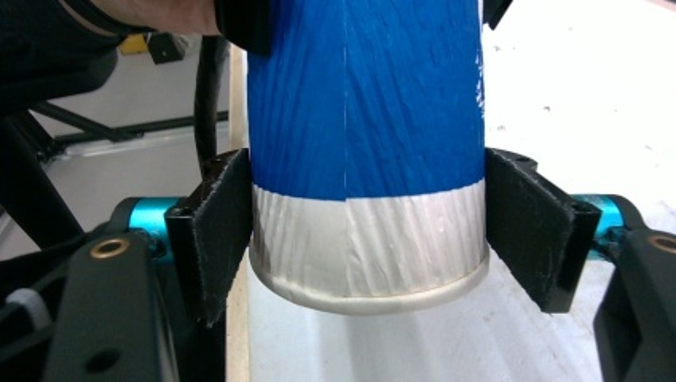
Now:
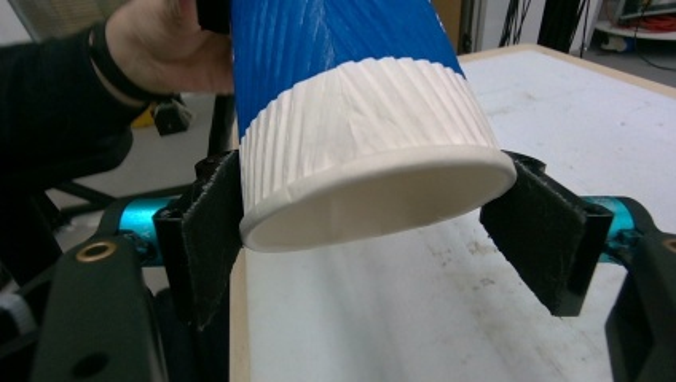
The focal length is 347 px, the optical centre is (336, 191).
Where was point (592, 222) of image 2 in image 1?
on the gripper
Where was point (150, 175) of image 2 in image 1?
[145, 106]
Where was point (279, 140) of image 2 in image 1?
moved
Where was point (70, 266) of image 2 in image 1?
on the gripper
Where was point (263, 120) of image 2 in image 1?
moved
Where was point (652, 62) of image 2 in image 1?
out of view
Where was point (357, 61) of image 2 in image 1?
moved
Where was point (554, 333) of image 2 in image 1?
[586, 297]
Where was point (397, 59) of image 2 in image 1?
moved
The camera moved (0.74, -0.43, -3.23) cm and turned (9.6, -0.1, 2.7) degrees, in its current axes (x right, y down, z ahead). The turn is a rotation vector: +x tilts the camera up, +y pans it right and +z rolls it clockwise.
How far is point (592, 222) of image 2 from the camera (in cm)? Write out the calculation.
Match in image 1: it moves with the camera, so can't triangulate
Depth ≈ 7.1 cm
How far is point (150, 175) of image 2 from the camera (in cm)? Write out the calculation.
Match in image 1: (145, 106)
Lens distortion: small
Corrected for the turn = (145, 106) rotated by (-9.6, 0.1, -2.7) degrees = (148, 175)
Parallax in x = 148 - 150 = -2 px, too small to triangulate
Depth ≈ 184.6 cm
